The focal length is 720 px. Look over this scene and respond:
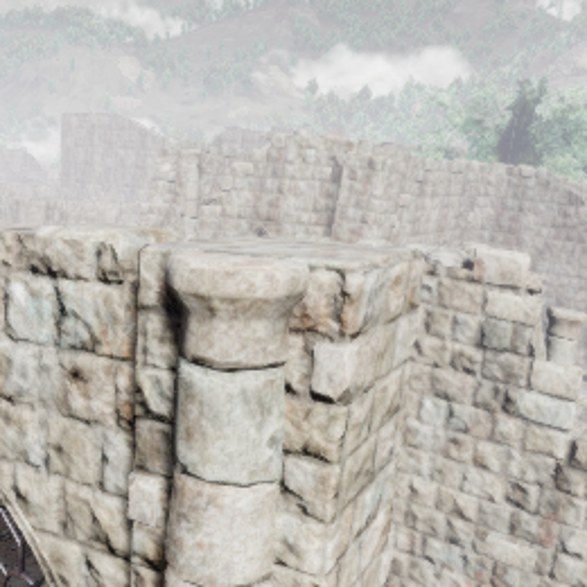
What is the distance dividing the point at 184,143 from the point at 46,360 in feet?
82.2

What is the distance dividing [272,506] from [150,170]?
2124 inches

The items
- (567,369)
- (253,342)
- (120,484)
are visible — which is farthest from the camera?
(567,369)

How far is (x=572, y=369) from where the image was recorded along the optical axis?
31.7ft

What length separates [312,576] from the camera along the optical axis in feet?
12.6

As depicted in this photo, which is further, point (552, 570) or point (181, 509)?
point (552, 570)

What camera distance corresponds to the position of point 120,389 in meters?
4.50

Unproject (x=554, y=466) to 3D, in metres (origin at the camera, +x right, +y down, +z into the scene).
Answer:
(3.36, 2.32, 9.87)

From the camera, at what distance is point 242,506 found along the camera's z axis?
3.74 meters

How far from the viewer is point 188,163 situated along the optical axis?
2883cm

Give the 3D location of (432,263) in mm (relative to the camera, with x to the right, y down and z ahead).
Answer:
(1836, -362, 10414)

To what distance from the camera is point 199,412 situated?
368 cm

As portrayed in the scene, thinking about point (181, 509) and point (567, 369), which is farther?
point (567, 369)

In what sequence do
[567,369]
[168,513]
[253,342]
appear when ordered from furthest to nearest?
[567,369], [168,513], [253,342]

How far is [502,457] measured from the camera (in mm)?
10130

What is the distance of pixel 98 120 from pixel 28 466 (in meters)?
56.8

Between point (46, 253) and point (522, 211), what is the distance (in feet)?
87.2

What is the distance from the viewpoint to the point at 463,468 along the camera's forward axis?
1037cm

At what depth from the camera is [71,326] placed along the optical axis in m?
4.61

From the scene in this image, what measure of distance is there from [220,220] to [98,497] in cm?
1900

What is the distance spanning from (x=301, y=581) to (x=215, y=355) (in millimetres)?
1369

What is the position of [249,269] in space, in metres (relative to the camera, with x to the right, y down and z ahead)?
(-0.22, -0.10, 3.45)

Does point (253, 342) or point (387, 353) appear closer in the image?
point (253, 342)
